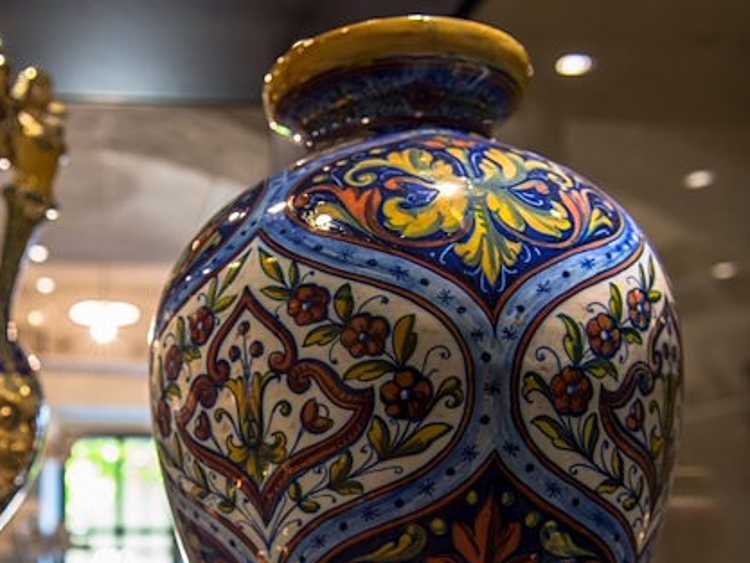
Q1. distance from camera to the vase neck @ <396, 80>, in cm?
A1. 73.1 cm

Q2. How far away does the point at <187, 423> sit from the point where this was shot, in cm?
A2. 68.5 cm

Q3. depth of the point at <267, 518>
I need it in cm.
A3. 66.1 cm

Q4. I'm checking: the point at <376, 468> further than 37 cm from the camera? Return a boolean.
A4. true

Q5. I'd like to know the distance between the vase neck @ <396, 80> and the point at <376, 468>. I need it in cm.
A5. 22.1 cm

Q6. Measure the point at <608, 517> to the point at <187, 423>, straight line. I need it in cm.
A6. 20.6 cm

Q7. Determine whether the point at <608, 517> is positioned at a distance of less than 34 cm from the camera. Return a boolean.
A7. false

